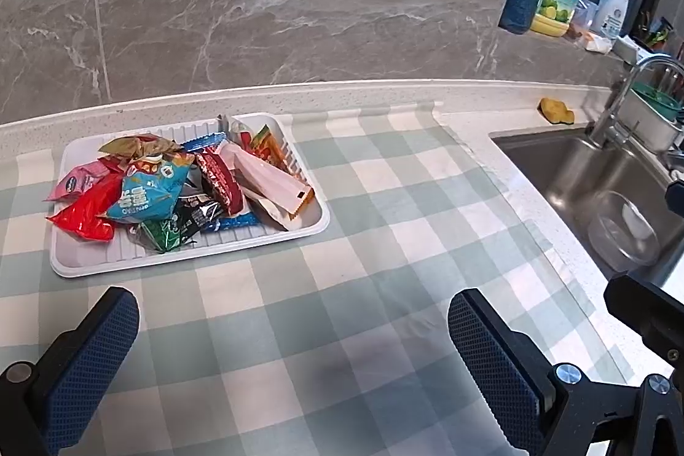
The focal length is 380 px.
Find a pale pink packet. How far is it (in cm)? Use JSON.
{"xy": [267, 180], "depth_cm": 37.8}
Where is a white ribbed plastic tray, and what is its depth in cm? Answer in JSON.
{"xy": [76, 257], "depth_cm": 32.8}
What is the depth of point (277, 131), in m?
0.470
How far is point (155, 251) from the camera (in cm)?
35.1
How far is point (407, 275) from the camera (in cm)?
36.8
